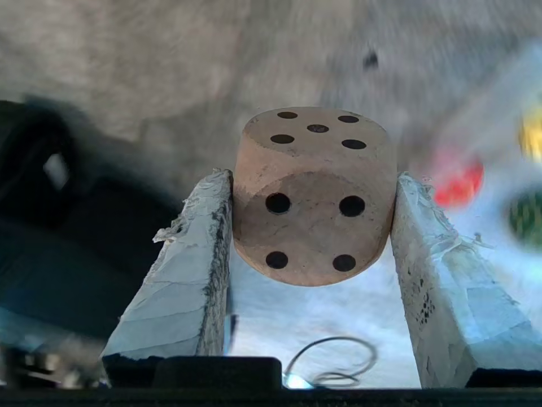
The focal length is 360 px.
Input: Is the tan die at pixel <314, 195> at less than 4 centimeters from the camera? Answer yes or no.
Output: No
Input: Give the depth of the surface at <65, 142> relative to the camera. [cm]
Output: Around 46.9 centimeters
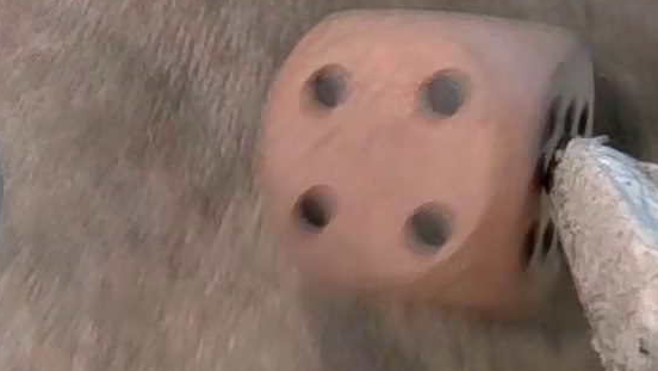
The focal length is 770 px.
Input: Is the surface at <316, 5> at less than 8 centimeters from the camera? Answer yes or no.
Output: No
Input: Give the depth of the surface at <81, 345> relative to the camera. [cm]
Output: Around 22.0 centimeters
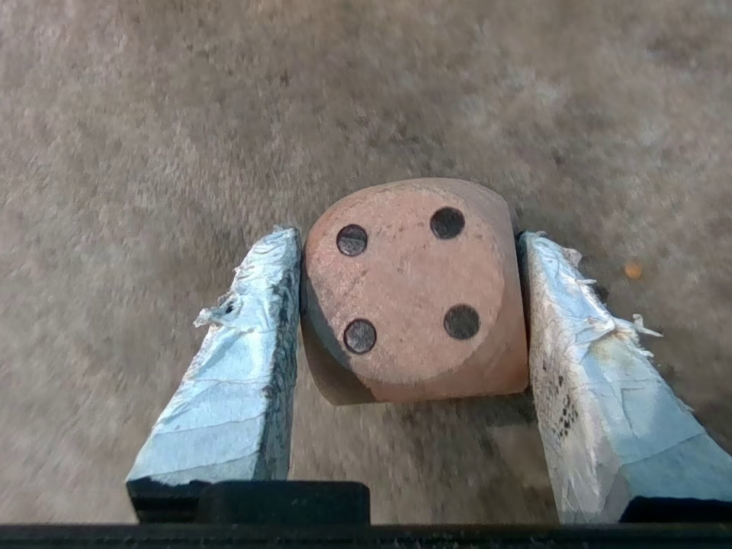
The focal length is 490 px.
Input: Is the tan rounded-corner die at pixel <415, 293> at less than 26 centimeters from the camera? Answer yes or no.
Output: Yes
Input: Give the depth of the surface at <52, 225> relative to the camera. [cm]
Output: Around 20.7 centimeters
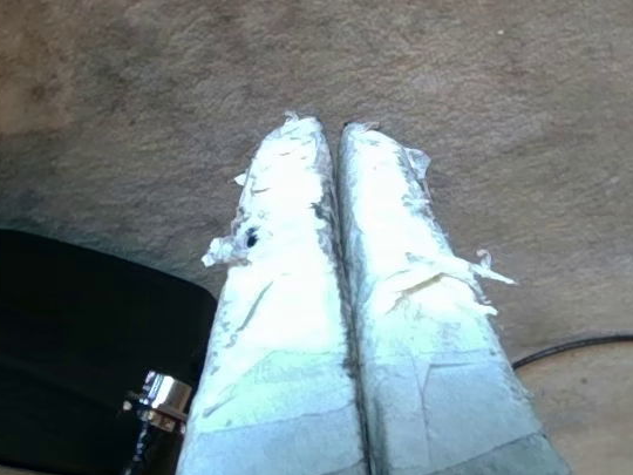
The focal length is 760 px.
Input: Is the surface at <472, 113> at less than 20 centimeters from the camera? Answer yes or no.
Output: No
Input: Give the depth of the surface at <587, 140> relative to the camera. [cm]
Output: Around 51.7 centimeters
